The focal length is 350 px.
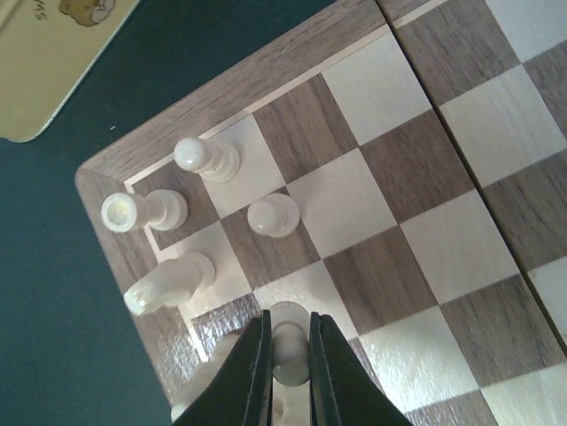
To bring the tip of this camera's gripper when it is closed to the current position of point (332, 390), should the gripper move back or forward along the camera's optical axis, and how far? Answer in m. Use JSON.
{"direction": "back", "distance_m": 0.039}

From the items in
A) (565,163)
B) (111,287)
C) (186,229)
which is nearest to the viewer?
(565,163)

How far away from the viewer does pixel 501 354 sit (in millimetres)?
113

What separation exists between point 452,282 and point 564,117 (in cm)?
6.3

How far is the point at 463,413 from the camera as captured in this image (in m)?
0.117

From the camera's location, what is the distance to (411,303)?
0.394 ft

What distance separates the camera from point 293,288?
130 millimetres

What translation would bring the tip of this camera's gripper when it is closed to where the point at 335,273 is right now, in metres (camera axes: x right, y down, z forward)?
(0.017, -0.012, 0.031)

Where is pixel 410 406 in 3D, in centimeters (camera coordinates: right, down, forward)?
(4.6, 6.8, 12.1)

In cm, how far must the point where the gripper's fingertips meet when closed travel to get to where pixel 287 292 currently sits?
3.5

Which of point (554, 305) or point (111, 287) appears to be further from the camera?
point (111, 287)

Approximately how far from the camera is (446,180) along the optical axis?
0.116 meters

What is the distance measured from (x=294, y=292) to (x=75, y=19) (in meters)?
0.154

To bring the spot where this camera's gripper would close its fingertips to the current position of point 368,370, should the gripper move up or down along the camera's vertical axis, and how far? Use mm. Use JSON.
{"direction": "down", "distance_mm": 23}

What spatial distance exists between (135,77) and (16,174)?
3.56 inches

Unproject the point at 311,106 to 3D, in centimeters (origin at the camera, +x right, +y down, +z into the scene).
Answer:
(1.2, -3.9, 12.7)

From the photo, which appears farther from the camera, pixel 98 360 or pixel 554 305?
pixel 98 360

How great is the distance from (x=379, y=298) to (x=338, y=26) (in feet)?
0.323

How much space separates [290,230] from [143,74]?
11.4 centimetres

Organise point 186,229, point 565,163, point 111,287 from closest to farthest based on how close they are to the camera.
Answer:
point 565,163, point 186,229, point 111,287

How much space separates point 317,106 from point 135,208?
7.2 cm

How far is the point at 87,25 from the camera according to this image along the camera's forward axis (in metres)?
0.160

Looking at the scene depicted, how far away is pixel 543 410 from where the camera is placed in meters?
0.111

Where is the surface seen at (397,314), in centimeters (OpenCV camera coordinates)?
(4.1, 3.5, 12.1)

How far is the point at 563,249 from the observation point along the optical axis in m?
0.109

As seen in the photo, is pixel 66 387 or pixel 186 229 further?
pixel 66 387

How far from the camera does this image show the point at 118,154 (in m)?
0.147
